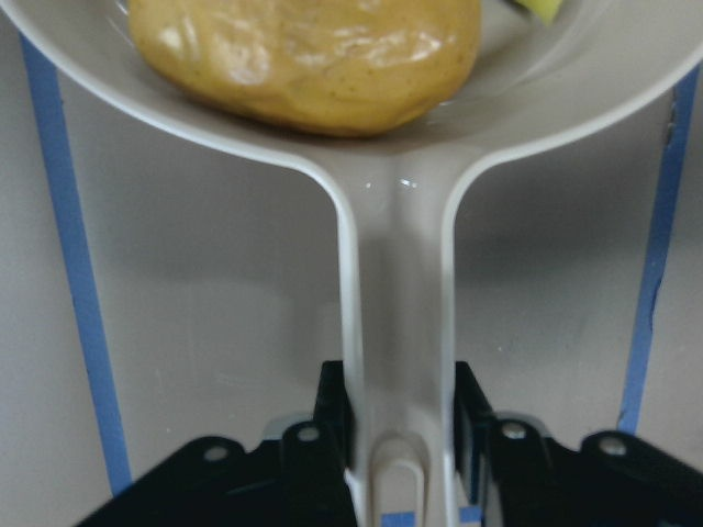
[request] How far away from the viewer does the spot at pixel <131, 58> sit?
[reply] Approx. 15.6 cm.
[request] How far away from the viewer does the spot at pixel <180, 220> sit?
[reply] Approx. 19.8 cm.
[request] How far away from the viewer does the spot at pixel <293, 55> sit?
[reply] Approx. 13.5 cm.
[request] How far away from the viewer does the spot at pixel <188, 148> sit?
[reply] Approx. 19.0 cm.
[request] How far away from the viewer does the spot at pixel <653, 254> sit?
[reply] Approx. 22.0 cm.
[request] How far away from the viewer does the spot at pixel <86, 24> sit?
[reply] Approx. 14.7 cm.
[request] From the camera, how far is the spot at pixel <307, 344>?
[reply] Approx. 21.9 cm.
